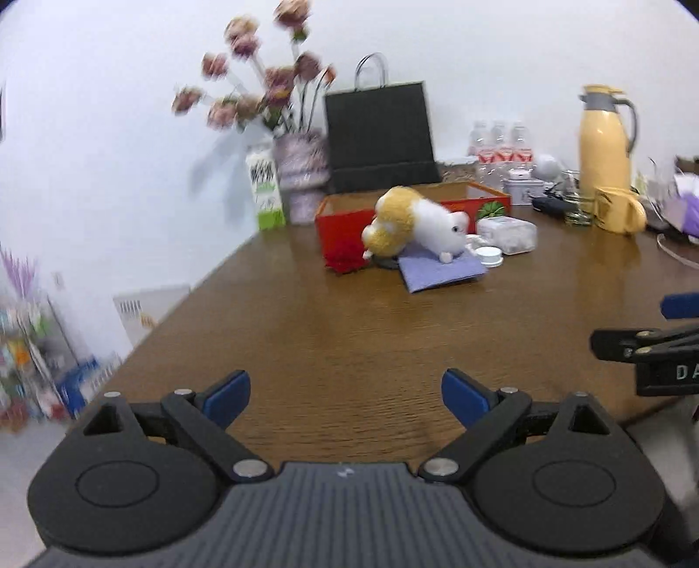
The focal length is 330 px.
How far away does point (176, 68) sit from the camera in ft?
2.469

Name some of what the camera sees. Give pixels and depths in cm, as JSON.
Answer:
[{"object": "red cardboard box", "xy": [345, 227], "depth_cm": 50.9}, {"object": "purple cloth", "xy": [439, 272], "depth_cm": 37.8}]

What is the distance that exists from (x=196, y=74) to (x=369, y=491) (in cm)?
111.4

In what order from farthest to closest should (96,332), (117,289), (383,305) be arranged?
(96,332) > (117,289) > (383,305)

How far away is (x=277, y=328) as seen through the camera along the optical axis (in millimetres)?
347

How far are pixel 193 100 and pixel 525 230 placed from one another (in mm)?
773

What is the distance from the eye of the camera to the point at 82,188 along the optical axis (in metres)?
0.923

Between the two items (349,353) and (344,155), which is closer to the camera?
(349,353)

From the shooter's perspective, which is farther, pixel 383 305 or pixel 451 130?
pixel 451 130

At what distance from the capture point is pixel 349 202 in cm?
71.6

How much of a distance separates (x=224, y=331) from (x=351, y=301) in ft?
0.501

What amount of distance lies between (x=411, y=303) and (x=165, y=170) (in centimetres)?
95.7

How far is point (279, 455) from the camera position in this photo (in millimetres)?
190

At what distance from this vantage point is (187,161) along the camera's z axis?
0.885m

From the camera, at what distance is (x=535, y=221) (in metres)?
0.579

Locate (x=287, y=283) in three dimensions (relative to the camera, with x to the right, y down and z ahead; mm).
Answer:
(-87, -12, 464)

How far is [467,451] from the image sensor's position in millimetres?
64

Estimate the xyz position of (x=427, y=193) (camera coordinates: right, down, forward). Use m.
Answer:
(0.179, -0.222, 0.697)
